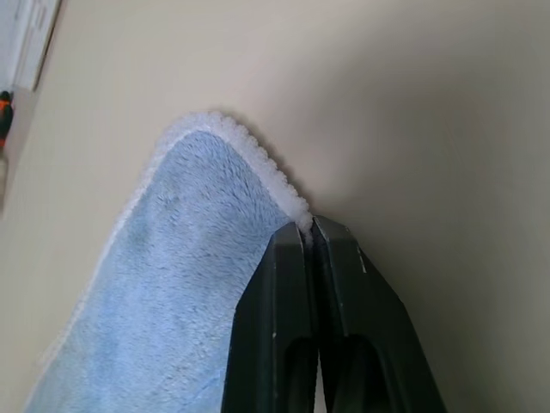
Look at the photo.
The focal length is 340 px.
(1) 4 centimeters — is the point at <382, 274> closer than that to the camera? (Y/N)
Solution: N.
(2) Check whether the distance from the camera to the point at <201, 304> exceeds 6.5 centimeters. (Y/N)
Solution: Y.
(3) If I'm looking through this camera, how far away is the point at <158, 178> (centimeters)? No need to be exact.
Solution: 14
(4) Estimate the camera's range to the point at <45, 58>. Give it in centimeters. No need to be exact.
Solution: 37
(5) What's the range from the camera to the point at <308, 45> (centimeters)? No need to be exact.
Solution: 10
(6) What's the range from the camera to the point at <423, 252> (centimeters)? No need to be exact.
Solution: 8
